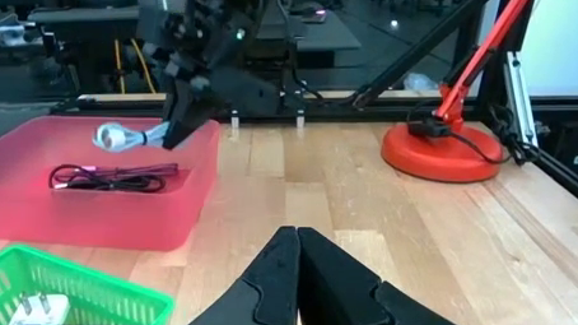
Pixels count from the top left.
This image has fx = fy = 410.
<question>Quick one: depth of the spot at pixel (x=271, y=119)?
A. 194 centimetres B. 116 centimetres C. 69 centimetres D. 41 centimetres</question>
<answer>C</answer>
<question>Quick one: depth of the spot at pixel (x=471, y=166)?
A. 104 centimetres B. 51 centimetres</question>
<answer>B</answer>
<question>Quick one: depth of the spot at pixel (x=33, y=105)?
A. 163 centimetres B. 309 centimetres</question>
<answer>B</answer>
